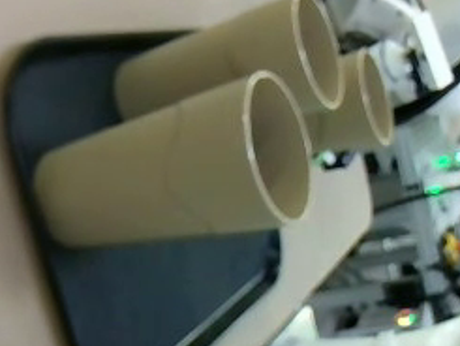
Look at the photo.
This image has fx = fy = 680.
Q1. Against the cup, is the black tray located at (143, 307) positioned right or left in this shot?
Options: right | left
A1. left

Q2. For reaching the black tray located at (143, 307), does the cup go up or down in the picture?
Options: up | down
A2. down

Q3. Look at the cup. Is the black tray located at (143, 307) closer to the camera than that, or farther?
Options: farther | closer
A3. farther

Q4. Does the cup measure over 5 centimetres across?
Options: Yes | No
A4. Yes

